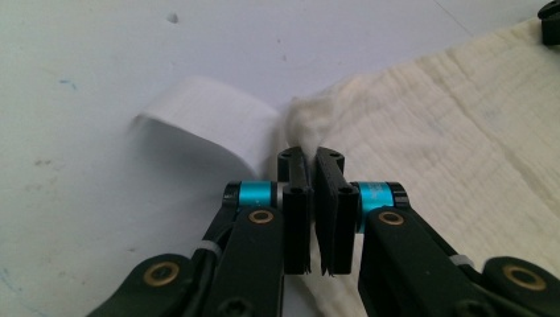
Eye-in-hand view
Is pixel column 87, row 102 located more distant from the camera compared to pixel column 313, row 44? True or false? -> False
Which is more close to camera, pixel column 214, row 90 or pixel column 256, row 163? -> Pixel column 256, row 163 is nearer.
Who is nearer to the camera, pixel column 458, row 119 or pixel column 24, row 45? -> Pixel column 24, row 45 is closer to the camera.
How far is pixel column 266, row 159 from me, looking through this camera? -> It's 10.5cm away.
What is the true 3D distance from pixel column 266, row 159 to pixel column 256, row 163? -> 0.6cm
